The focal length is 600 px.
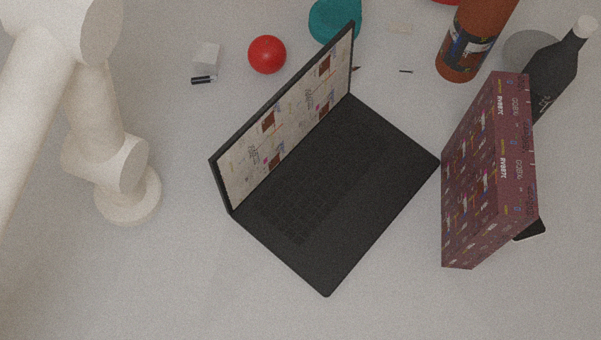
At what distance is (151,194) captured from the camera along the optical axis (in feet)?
3.394

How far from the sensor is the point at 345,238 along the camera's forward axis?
1.042 metres

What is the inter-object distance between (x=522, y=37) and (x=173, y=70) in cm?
71.0

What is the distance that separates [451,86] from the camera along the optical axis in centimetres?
118.6

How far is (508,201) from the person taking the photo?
2.565 feet

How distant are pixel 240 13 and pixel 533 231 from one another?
71.2 cm

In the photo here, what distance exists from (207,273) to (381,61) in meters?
0.541

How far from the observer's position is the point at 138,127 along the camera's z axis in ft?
3.681

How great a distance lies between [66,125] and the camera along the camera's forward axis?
3.668 ft

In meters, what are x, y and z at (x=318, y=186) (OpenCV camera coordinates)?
(0.033, 0.030, 1.077)

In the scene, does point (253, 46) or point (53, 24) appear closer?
point (53, 24)

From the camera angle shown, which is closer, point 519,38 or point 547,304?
point 547,304

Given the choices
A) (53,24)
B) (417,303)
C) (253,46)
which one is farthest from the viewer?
(253,46)

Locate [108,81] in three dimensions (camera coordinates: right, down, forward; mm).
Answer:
(-243, -112, 753)

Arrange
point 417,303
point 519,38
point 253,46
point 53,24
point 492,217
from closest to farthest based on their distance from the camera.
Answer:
point 53,24 < point 492,217 < point 417,303 < point 253,46 < point 519,38

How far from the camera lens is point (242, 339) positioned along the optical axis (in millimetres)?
980

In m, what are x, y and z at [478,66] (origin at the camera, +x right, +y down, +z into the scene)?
(0.342, -0.198, 1.147)

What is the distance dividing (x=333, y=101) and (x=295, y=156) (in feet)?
0.415

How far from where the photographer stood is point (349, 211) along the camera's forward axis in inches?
41.80

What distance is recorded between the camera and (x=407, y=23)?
1223 millimetres

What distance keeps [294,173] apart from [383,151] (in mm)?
172

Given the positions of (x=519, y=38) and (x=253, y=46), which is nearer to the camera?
(x=253, y=46)

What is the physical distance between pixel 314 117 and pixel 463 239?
344 mm
